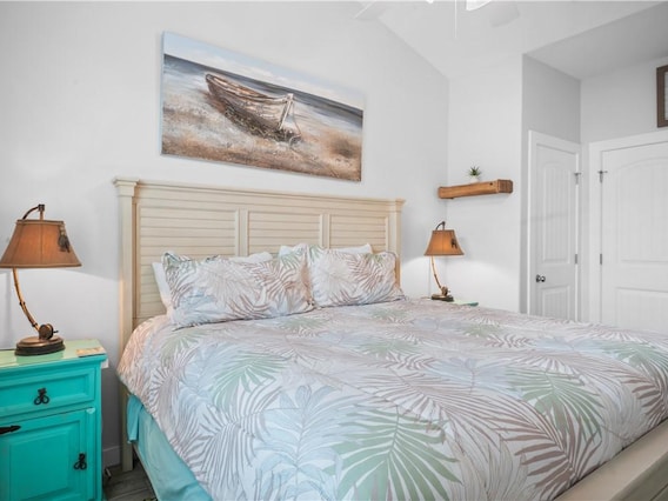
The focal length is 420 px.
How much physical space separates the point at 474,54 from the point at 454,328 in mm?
2680

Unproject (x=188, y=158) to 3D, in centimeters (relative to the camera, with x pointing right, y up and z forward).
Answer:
(-88, 56, 253)

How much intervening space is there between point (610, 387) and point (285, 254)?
179 cm

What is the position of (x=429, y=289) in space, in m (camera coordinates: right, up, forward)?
(0.88, -0.36, 3.85)

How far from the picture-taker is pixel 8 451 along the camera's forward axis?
5.36 ft

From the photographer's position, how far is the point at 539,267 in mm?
3567

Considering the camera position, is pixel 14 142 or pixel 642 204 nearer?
pixel 14 142

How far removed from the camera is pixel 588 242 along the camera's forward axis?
390cm

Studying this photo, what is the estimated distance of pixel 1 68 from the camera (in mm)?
1988

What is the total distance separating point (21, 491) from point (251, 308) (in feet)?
3.76

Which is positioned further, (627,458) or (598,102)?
(598,102)

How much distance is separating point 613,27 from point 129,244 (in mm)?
3568

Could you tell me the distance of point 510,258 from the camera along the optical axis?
3.45 meters

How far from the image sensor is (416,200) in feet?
12.3

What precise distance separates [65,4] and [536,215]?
353 cm

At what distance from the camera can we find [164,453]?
5.15ft

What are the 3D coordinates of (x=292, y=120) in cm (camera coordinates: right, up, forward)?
(-29, 92, 295)

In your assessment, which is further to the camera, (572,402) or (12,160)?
(12,160)

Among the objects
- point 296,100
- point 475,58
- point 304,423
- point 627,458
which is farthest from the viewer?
point 475,58

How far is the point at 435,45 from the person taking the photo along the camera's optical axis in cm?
361

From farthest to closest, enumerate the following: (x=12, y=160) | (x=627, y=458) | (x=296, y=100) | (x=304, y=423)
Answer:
(x=296, y=100) → (x=12, y=160) → (x=627, y=458) → (x=304, y=423)

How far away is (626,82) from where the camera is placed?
3.67m

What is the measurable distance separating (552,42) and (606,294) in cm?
221
